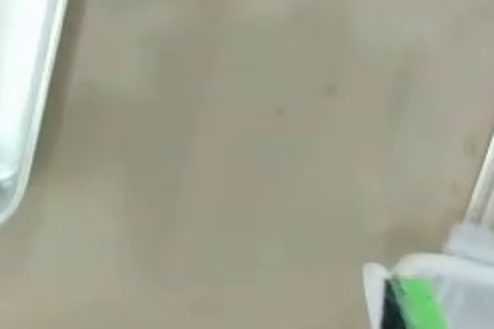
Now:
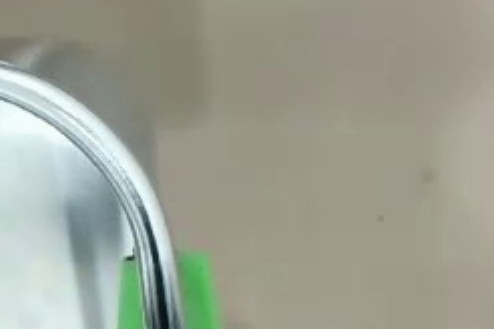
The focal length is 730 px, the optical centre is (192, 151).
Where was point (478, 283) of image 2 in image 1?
[345, 194]
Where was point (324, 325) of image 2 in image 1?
[203, 186]
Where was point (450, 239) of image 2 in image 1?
[333, 145]
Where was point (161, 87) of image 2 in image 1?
out of view
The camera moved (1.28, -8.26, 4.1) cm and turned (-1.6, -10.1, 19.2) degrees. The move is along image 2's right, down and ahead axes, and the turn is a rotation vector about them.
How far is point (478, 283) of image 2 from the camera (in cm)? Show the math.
Same point in image 1: (345, 194)
Lens distortion: too large to triangulate
Estimated depth ≈ 29.8 cm
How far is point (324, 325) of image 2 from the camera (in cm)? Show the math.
Same point in image 1: (203, 186)
Lens distortion: too large to triangulate
Estimated depth ≈ 31.0 cm
